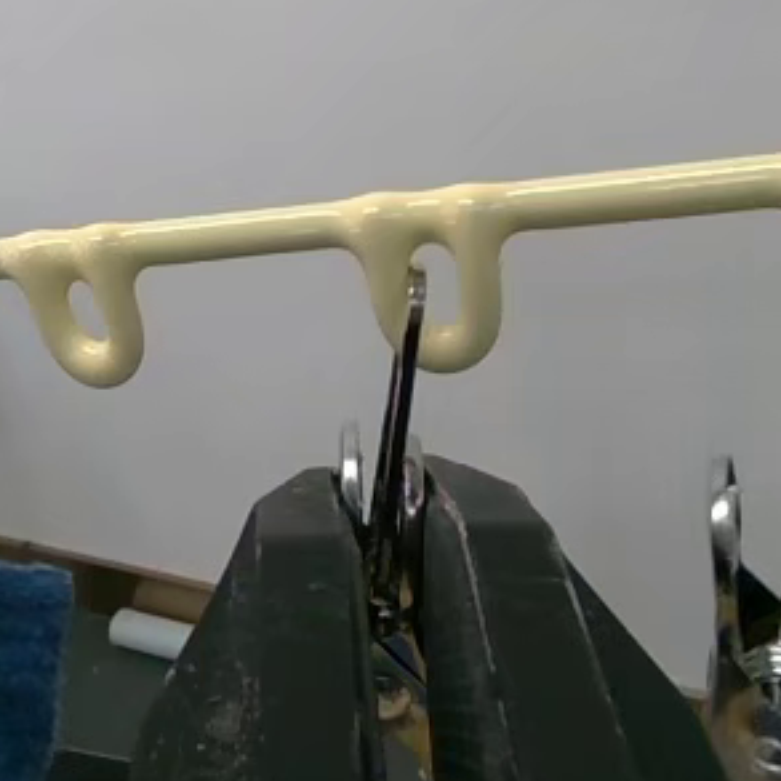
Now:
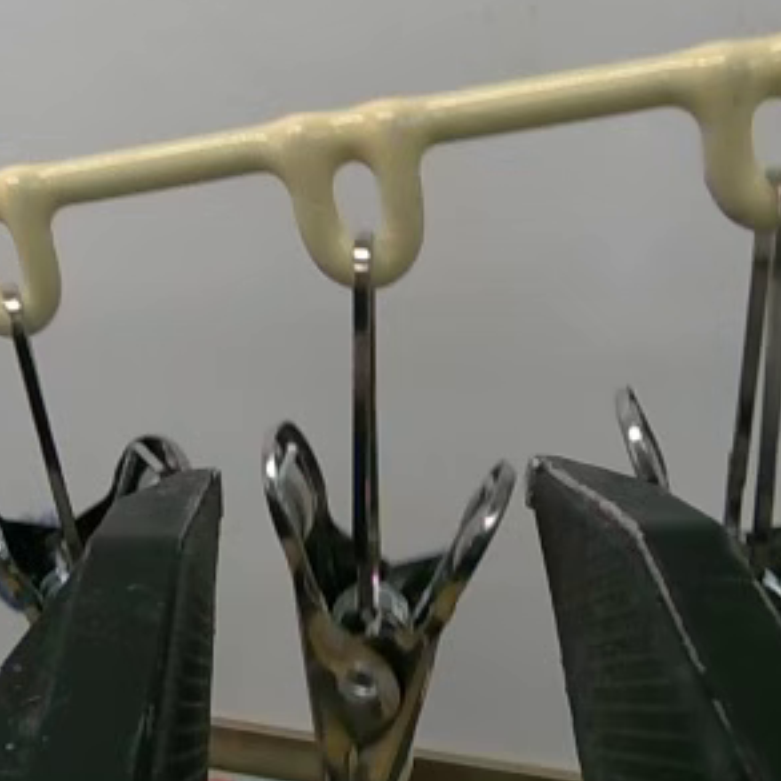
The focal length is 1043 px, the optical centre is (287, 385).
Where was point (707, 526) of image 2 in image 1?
on the gripper
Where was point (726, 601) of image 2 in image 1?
on the gripper
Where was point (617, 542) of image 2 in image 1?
on the gripper
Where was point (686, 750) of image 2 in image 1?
on the gripper
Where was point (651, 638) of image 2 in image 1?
on the gripper
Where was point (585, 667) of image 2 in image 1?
on the gripper
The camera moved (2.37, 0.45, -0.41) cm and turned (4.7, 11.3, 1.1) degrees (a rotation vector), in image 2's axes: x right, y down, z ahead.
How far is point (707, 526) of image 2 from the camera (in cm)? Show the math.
In image 1: it moves with the camera, so can't triangulate
Estimated depth: about 8.0 cm
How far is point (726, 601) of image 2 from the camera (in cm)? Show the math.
In image 1: it moves with the camera, so can't triangulate
Estimated depth: about 7.3 cm
